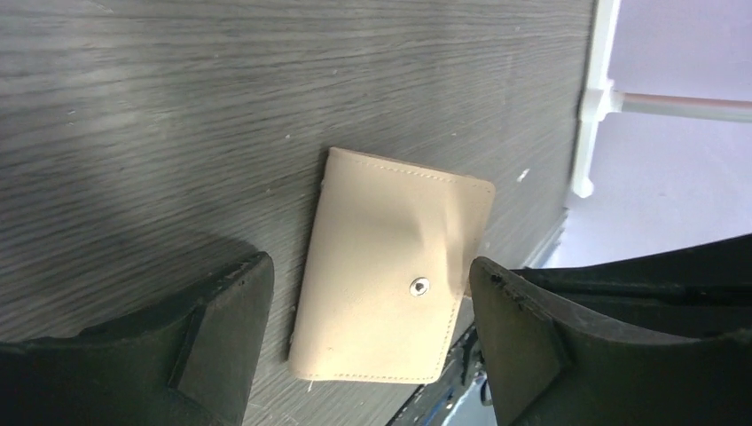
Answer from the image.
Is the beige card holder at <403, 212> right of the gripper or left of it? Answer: right
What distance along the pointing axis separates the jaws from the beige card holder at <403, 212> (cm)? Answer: 2.2
